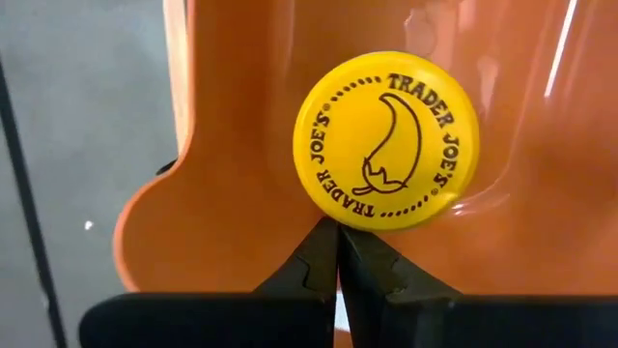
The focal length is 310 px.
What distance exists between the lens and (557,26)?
154 mm

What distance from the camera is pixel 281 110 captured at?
183 mm

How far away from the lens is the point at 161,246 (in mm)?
111

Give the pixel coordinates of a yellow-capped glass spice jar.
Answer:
(387, 140)

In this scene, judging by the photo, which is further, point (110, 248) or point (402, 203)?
point (110, 248)

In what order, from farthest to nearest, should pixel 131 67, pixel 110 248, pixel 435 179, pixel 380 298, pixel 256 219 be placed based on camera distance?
pixel 110 248
pixel 131 67
pixel 256 219
pixel 435 179
pixel 380 298

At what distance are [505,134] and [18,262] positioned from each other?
207.1 centimetres

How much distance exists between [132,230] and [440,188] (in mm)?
97

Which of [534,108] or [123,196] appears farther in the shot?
[123,196]

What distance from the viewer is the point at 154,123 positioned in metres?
1.196

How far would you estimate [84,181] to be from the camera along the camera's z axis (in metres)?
1.318

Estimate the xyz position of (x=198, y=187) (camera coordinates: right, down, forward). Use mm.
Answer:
(-47, 4, 132)

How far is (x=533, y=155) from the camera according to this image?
16.0 cm

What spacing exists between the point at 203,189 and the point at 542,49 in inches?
7.09

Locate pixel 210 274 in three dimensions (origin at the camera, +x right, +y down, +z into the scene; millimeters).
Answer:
(-39, 38, 121)

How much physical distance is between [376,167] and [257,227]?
86mm

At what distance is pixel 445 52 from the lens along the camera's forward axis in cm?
16.5

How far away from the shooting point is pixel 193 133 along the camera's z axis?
0.130m
